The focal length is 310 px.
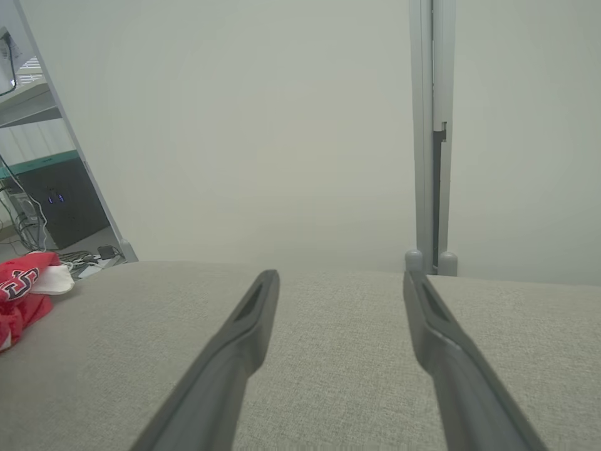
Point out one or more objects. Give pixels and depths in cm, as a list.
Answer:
- vertical post (430,260): 67.4 cm

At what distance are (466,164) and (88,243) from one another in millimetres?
2198

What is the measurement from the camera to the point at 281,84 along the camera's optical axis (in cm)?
67.0

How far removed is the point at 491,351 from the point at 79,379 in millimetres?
367

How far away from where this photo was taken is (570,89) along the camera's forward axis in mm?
445

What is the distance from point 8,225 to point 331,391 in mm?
3335

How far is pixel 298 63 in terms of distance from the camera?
637 millimetres

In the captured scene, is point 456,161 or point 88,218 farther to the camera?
point 88,218

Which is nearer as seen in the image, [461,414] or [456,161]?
[461,414]

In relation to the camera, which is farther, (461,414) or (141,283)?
(141,283)

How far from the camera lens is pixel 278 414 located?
21.0 cm

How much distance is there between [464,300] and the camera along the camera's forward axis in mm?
297

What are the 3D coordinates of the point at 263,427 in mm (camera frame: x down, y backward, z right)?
(138, -204, -26)

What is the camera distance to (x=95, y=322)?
1.284 ft

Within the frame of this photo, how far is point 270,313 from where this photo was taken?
9.1 cm

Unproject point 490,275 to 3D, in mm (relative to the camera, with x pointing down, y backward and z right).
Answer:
(106, -611, 404)

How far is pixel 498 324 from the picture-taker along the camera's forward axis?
25.3 centimetres

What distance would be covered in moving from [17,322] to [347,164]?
0.579 meters
